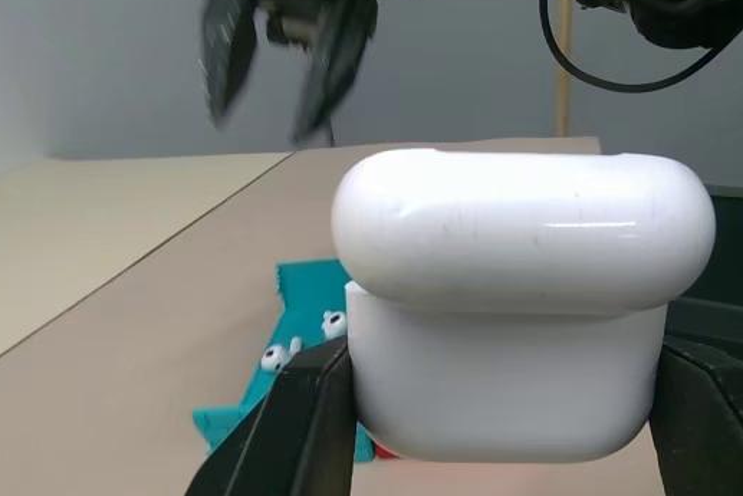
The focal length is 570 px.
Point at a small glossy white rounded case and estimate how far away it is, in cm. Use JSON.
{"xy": [518, 276], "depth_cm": 7.0}
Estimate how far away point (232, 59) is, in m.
0.19
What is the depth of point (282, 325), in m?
0.34
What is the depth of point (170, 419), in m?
0.27
